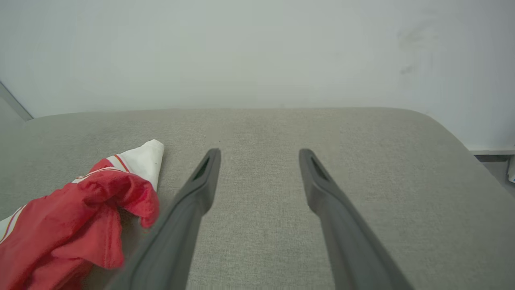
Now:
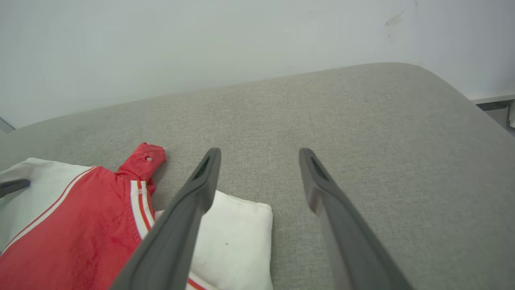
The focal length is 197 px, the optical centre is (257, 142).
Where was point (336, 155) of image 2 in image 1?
[353, 194]
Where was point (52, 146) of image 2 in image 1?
[77, 143]
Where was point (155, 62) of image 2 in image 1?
[182, 75]
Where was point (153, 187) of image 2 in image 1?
hidden
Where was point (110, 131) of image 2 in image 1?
[136, 137]
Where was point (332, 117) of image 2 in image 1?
[349, 156]
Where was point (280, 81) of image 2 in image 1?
[301, 113]
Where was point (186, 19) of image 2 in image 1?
[219, 43]
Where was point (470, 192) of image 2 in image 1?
[470, 245]
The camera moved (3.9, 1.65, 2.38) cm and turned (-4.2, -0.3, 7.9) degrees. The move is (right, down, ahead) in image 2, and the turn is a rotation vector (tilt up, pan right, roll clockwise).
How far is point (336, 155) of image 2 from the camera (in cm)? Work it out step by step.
Same point in image 1: (353, 194)
Lens distortion: small
Corrected for the turn = (353, 194) rotated by (4.2, 0.3, -7.9) degrees = (358, 165)
Shift in x = 358 - 336 = 22 px
Pixels from centre = 358 - 257 = 101 px
Depth = (focal length * move right - pixels from centre * move ahead) / shift = (197 * 3.9 - 101 * 2.38) / 22 = (768.3 - 240.38) / 22 = 527.92 / 22 = 24.0 cm
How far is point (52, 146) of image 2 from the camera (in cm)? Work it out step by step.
Same point in image 1: (77, 143)
Lens distortion: too large to triangulate
Depth: about 37.5 cm
